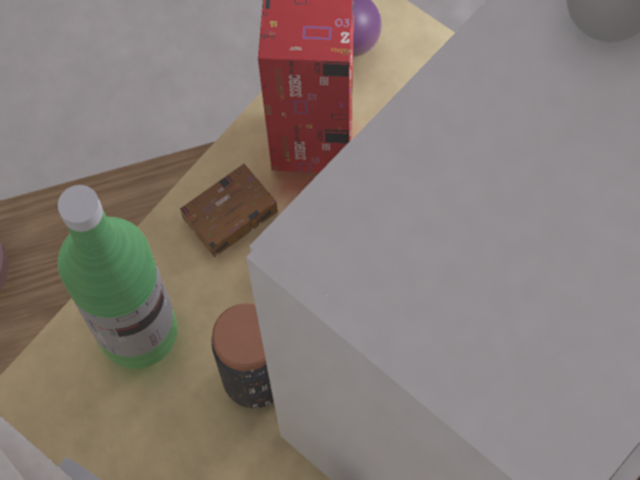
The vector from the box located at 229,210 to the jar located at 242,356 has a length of 21 centimeters.
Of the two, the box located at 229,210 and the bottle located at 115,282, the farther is the box.
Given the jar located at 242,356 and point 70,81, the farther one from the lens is point 70,81.
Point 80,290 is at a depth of 107 centimeters.
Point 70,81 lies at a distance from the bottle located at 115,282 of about 128 centimeters.
